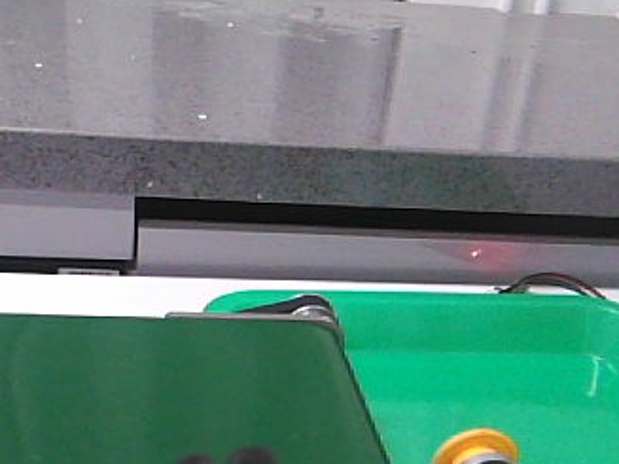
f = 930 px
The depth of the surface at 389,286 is 619 mm.
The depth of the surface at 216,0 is 1046 mm.
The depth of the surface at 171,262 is 601 mm.
